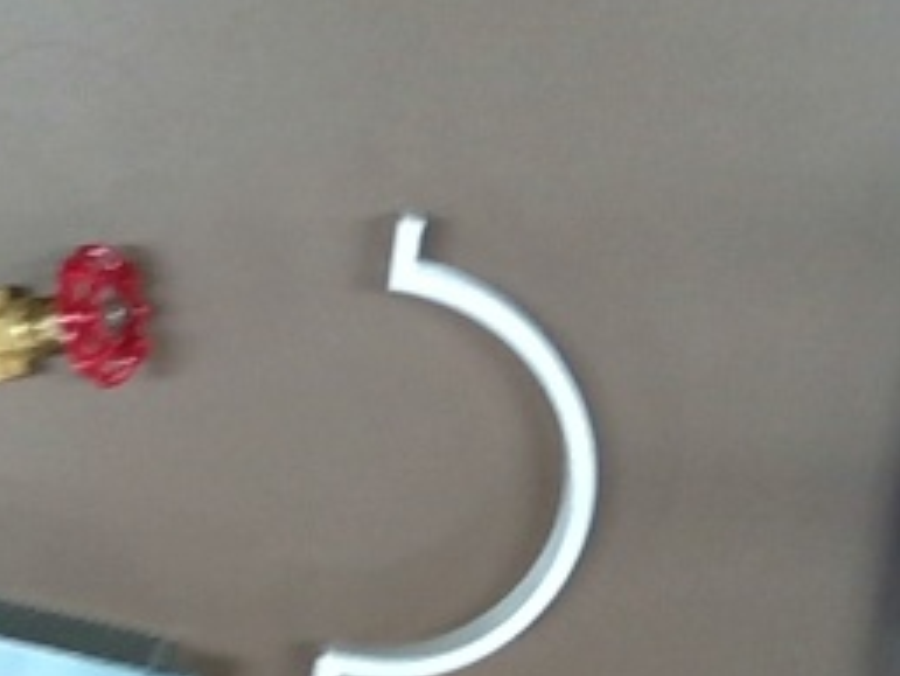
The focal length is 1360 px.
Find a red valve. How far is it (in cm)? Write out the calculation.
Location: (103, 306)
Opposite edges: (101, 246), (101, 387)
Size in the image = 387 − 246 = 141 px
Physical size ≈ 5.1 cm
Depth = focal length × physical size / size in the image = 1360 × 5.1 / 141 = 49.2 cm
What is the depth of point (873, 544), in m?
0.539
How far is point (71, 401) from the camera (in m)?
0.537
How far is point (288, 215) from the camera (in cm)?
51.3
